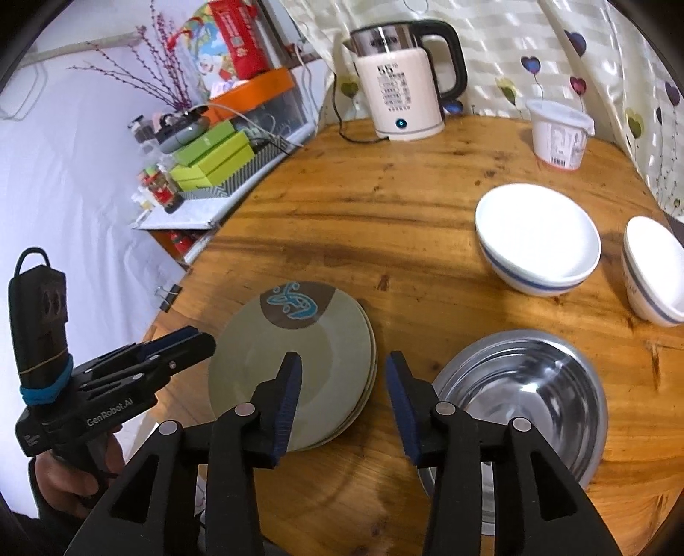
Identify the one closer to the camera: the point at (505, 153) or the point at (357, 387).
The point at (357, 387)
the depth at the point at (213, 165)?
506 mm
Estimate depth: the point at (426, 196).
306 mm
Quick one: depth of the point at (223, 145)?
504 mm
